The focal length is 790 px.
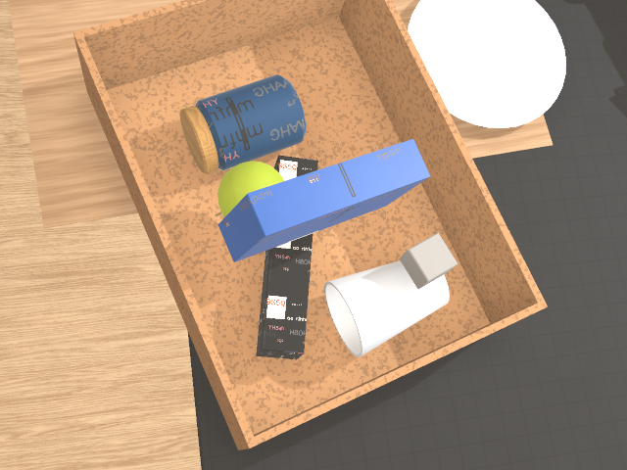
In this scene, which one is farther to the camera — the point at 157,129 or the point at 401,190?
the point at 157,129

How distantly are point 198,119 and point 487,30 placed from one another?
1.252 feet

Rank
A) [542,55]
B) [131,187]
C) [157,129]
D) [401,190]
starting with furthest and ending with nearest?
[542,55], [157,129], [131,187], [401,190]

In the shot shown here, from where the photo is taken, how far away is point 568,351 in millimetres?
847

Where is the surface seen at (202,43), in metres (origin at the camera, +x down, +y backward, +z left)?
(-0.200, -0.828, 0.116)

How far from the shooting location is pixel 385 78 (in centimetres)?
85.1

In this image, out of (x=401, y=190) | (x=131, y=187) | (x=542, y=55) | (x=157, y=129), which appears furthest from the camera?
(x=542, y=55)

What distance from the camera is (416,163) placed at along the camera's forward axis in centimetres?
68.9

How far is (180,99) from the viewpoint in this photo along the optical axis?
846 mm

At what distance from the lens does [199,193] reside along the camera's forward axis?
0.821 m

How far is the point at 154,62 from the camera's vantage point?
82.1cm

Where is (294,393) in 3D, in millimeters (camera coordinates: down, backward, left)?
(156, -782, 19)

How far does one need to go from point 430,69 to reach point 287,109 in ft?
0.676

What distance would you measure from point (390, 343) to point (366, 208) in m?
0.168

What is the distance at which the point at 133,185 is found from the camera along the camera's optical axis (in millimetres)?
733

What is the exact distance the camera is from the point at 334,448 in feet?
2.552

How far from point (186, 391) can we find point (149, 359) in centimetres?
8.4

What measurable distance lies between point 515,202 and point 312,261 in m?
0.247

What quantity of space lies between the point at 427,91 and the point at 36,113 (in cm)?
39.8

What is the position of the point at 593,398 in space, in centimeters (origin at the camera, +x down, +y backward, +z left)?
(17.4, -83.7, -29.9)

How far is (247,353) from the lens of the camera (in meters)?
0.785
